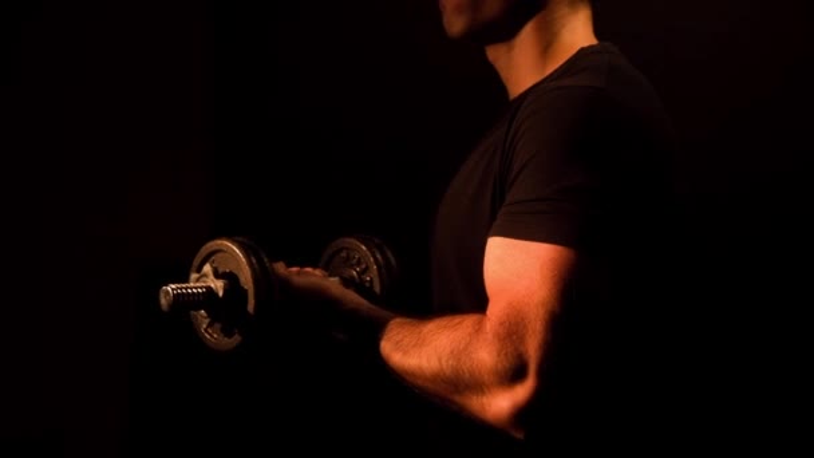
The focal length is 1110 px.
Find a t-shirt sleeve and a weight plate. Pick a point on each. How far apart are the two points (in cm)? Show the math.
T-shirt sleeve: pixel (553, 169), depth ≈ 118.6 cm
Weight plate: pixel (234, 293), depth ≈ 138.5 cm
Offset in the image plane ≈ 39.9 cm
Depth offset = 138.5 − 118.6 = 19.9 cm
Straight-line distance = √(offset in the image plane² + depth offset²) = √(39.9² + 19.9²) = 44.6 cm
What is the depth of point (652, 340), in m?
1.266
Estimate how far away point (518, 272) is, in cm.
117.8
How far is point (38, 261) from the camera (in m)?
1.883
